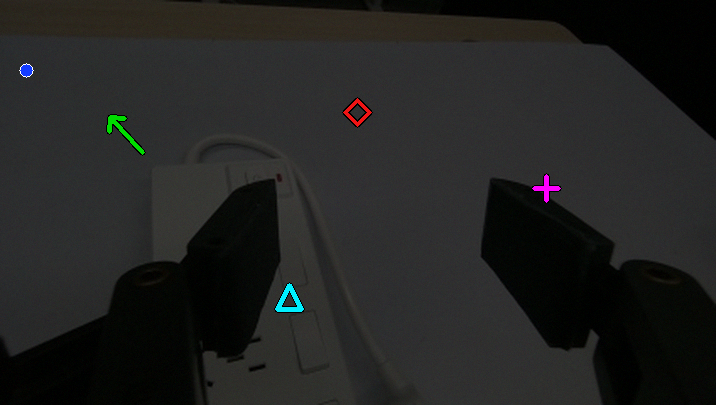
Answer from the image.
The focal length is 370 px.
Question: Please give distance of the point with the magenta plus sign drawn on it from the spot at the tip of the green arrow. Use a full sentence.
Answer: As the crow flies, the point with the magenta plus sign drawn on it to the spot at the tip of the green arrow is 36.5 centimetres.

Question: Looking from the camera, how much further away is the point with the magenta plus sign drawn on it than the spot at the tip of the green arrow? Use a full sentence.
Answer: The camera's distance to the point with the magenta plus sign drawn on it is greater than its distance to the spot at the tip of the green arrow by 7.9 centimetres.

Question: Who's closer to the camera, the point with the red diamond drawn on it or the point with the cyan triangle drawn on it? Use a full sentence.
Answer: Measured from the camera, the closer of the point with the red diamond drawn on it and the point with the cyan triangle drawn on it is the point with the cyan triangle drawn on it.

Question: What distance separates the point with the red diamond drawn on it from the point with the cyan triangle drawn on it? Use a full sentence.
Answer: The straight-line distance between the point with the red diamond drawn on it and the point with the cyan triangle drawn on it is 19.4 centimetres.

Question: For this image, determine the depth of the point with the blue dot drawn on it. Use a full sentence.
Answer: The distance between the lens and the point with the blue dot drawn on it is 26.5 centimetres.

